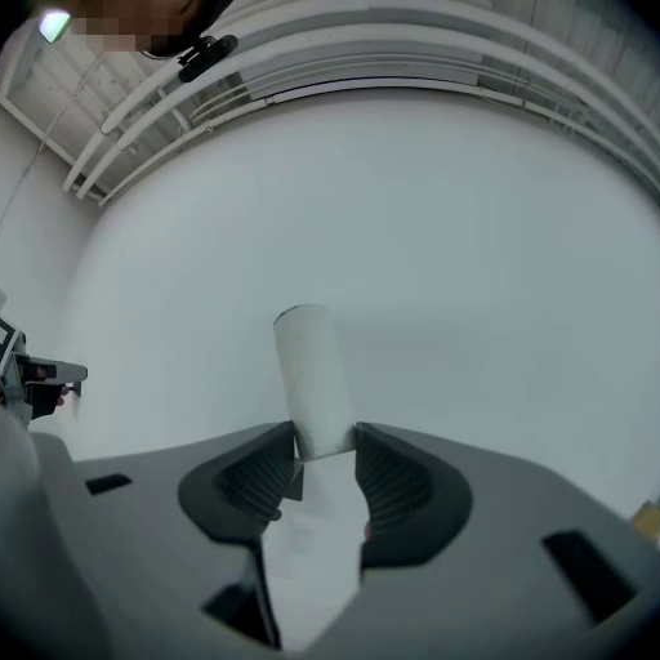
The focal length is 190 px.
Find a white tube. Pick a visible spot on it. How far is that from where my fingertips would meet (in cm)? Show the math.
Where the fingertips would meet: at (312, 417), depth ≈ 10.7 cm
White tube: at (320, 409), depth ≈ 10.9 cm
Forward = object depth − fingertip depth = 10.9 − 10.7 = 0.2 cm
Right of the fingertips ≈ 0.5 cm
Down from the fingertips ≈ -0.4 cm
Distance = √(forward² + right² + down²) = √(0.2² + 0.5² + (-0.4)²) = 0.7 cm
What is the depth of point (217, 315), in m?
0.401
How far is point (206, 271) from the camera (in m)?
0.443
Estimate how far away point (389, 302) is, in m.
0.334
